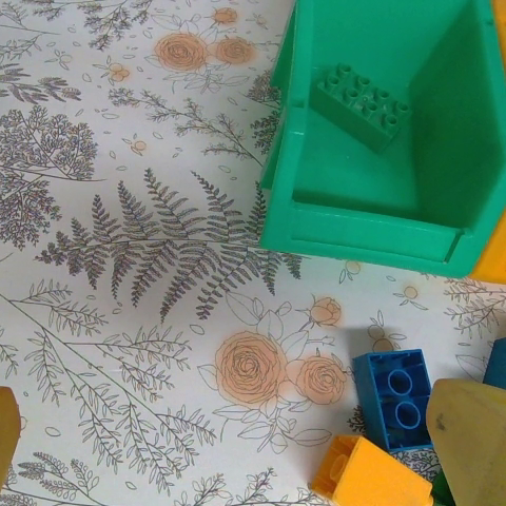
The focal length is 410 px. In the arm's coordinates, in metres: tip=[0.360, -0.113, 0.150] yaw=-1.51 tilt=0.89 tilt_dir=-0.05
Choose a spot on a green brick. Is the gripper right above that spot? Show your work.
Green brick: pixel (358, 102)
Where the gripper would land: (186, 426)
Offset right in the image ≈ 0.114 m
Offset up in the image ≈ 0.206 m
Image right, in the arm's axes = (cos(yaw), sin(yaw)) = (cos(-1.51), sin(-1.51)) = (0.061, -0.998)
Image up, in the arm's axes = (-sin(yaw), cos(yaw)) = (0.998, 0.061)
Move = offset right × image right + offset up × image up = 0.114 × (0.061, -0.998) + 0.206 × (0.998, 0.061) = (0.213, -0.101) m
New position = tip + move = (0.360, -0.113) + (0.213, -0.101) = (0.573, -0.214) m
Distance to move = √(0.213² + (-0.101)²) = 0.236 m
Lined up (within 0.02 m)? 0.236 ≥ 0.02, so no
